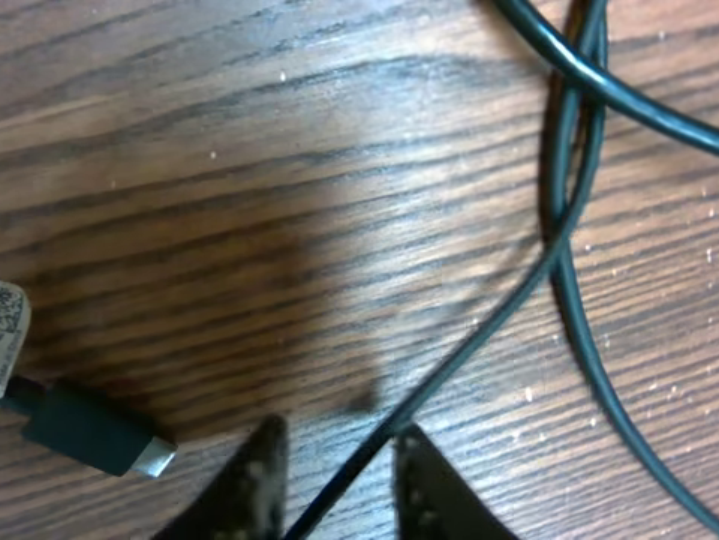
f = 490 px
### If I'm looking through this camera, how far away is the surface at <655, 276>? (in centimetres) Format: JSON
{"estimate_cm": 11.3}

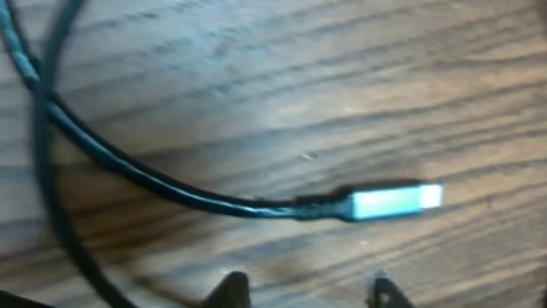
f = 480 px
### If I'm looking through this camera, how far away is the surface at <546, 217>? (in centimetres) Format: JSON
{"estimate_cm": 15.7}

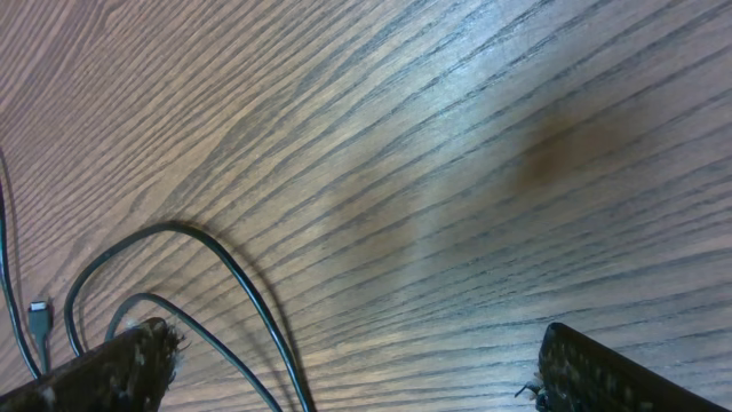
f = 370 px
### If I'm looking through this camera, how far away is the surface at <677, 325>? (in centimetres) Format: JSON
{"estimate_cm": 12.8}

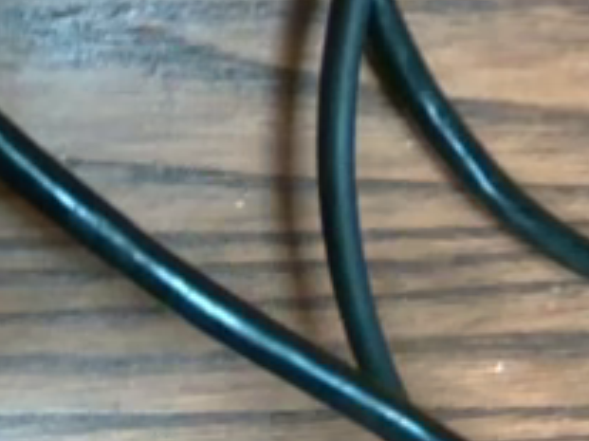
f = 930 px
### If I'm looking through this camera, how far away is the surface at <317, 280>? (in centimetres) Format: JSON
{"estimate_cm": 11.5}

